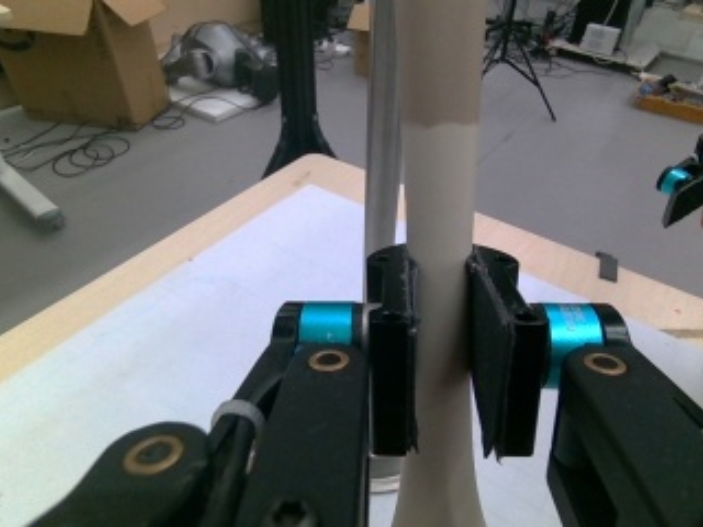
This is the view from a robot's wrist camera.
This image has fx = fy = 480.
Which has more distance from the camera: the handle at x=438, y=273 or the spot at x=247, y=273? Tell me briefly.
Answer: That's the spot at x=247, y=273.
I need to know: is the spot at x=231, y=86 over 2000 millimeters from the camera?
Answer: yep
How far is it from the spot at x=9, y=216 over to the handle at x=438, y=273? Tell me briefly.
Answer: It comes to 1950 millimeters.
